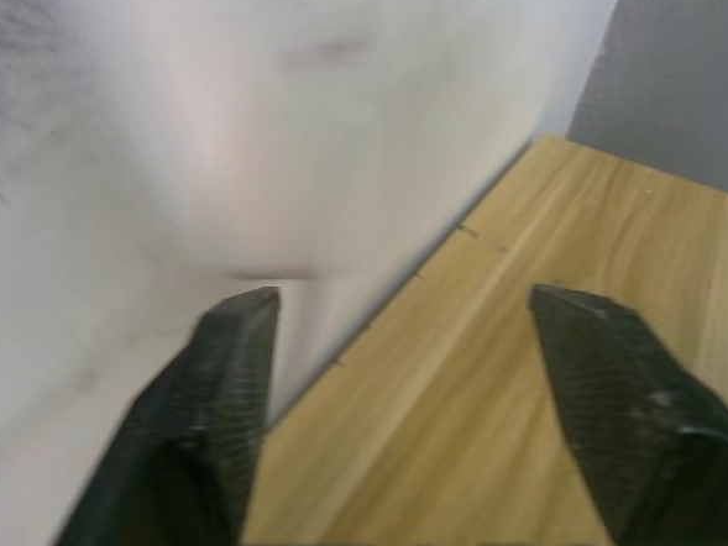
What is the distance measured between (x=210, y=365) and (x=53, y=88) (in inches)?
2.80

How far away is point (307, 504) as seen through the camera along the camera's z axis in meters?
0.241

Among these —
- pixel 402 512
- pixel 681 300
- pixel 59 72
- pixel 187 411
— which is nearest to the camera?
pixel 187 411

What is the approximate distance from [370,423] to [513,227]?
22.0 cm

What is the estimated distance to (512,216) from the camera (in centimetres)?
42.2

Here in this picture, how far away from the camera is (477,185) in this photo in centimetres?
43.4

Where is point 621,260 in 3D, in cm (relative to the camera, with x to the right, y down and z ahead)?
(20.6, -1.0, 38.6)

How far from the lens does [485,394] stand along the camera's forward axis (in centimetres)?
29.4

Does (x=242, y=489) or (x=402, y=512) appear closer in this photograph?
(x=242, y=489)

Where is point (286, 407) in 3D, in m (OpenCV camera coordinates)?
(-0.046, 0.078, 0.286)

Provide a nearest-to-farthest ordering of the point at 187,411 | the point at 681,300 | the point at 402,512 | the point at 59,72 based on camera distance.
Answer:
the point at 187,411 → the point at 59,72 → the point at 402,512 → the point at 681,300

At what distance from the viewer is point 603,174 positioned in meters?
0.479

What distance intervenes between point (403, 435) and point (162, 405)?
0.228m

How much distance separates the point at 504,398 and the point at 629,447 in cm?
23.6

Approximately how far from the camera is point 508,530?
0.776 ft

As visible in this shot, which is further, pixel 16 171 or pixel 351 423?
pixel 351 423

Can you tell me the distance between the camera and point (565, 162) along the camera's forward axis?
0.494 meters

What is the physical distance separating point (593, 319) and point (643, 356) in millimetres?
10

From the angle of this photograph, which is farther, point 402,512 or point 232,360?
point 402,512

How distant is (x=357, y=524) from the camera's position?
0.778 ft

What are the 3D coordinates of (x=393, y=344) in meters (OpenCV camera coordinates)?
(0.019, 0.046, 0.320)

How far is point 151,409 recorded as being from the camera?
0.205 ft

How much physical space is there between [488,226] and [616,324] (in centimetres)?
34.5
